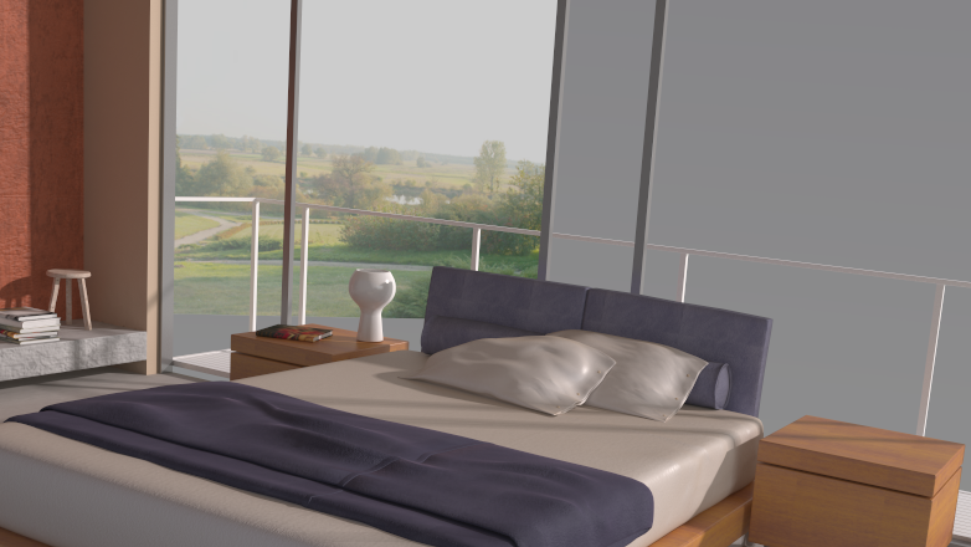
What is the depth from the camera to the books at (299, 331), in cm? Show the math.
Opposite edges: (260, 329), (331, 335)
Physical size parallel to the image plane ≈ 34.7 cm
Size in the image = sqrt((331 - 260)^2 + (335 - 329)^2) = 71 px
Focal length ≈ 1100 px
Distance = focal length * physical size / size in the image = 1100 * 34.7 / 71 = 537.6 cm
